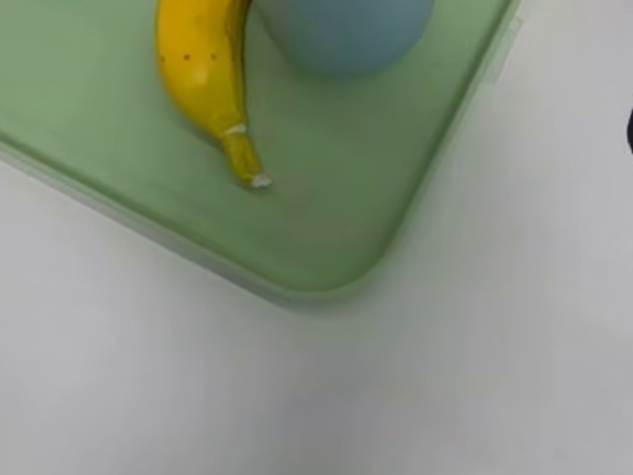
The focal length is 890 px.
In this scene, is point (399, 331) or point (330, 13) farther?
point (399, 331)

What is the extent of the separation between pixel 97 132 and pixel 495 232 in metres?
0.162

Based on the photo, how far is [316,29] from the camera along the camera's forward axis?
30.3 centimetres

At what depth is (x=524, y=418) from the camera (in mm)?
319

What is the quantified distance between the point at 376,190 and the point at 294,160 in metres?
0.034

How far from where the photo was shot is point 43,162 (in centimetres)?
35.7

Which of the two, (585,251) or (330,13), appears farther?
(585,251)

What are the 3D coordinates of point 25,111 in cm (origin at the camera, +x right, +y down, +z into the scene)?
(-12.4, -5.3, 36.3)

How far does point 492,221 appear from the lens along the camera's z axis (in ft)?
1.101

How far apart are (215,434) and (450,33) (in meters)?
0.177

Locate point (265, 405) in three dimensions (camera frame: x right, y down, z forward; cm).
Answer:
(-1.9, 6.0, 32.9)

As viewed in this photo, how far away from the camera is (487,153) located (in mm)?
342

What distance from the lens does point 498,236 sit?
334mm

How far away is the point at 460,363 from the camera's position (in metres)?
0.326

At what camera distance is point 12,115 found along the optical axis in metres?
0.364

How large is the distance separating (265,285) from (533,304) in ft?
0.311

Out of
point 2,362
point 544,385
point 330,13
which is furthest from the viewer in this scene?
point 2,362

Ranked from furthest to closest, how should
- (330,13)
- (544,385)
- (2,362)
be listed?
1. (2,362)
2. (544,385)
3. (330,13)

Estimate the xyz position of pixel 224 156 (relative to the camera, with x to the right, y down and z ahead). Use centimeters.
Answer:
(-3.7, -3.2, 34.9)

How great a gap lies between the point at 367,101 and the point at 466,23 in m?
0.050

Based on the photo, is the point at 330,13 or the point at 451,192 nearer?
the point at 330,13

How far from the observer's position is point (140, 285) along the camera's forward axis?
344mm

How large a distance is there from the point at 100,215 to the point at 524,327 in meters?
0.166
